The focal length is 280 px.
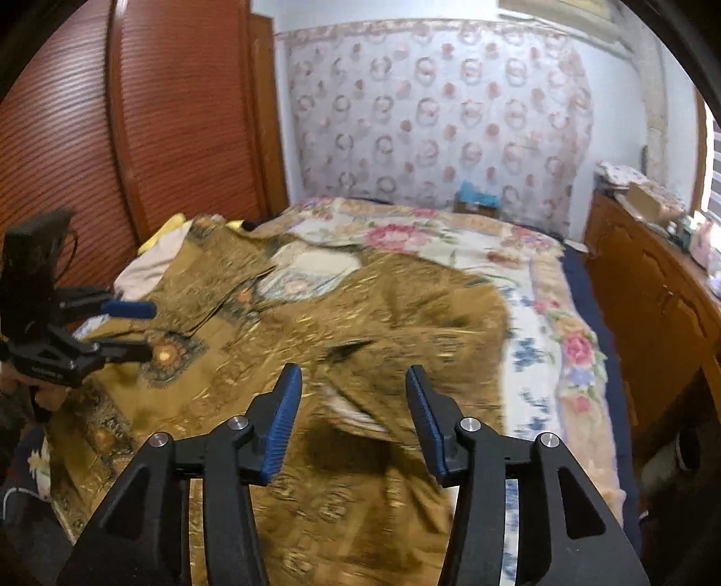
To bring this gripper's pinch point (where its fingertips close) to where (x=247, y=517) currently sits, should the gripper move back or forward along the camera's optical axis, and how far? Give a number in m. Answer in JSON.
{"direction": "back", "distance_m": 0.084}

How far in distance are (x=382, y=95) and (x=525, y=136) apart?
1.032 m

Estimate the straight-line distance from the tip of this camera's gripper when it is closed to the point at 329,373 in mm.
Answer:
34

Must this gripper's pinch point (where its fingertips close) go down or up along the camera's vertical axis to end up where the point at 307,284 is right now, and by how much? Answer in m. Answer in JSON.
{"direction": "up", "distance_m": 0.055}

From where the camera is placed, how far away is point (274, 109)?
174.5 cm

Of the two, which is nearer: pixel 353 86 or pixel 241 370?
pixel 241 370

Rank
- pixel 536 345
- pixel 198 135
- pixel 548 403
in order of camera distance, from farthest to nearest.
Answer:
pixel 198 135, pixel 536 345, pixel 548 403

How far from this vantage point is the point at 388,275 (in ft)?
1.127

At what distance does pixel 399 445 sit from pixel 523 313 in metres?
0.241

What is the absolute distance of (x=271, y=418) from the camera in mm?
81

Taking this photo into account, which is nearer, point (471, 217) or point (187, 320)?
point (187, 320)

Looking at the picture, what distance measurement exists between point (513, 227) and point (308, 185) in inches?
66.12

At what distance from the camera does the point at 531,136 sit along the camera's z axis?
4.336ft

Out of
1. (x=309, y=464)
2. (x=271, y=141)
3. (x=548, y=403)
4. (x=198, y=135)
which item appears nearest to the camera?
(x=309, y=464)

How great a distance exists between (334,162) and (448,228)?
1.286 meters

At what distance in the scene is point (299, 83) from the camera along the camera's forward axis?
168.3 centimetres

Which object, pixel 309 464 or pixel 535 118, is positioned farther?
pixel 535 118

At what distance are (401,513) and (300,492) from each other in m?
0.068

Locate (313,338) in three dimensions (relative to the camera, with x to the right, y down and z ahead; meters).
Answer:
(-0.038, 0.040, 0.271)

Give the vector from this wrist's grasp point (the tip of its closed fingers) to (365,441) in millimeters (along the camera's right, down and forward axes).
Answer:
(9, 65, 49)

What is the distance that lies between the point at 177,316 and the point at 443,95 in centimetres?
197.4

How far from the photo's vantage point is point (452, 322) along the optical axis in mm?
245

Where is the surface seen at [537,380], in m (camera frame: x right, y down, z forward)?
(0.181, 0.080, 0.219)

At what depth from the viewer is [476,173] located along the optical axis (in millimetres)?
1659

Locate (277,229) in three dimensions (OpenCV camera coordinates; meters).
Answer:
(-0.324, -0.299, 1.151)

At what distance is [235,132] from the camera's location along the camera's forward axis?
1.042 metres

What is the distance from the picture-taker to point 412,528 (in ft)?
0.392
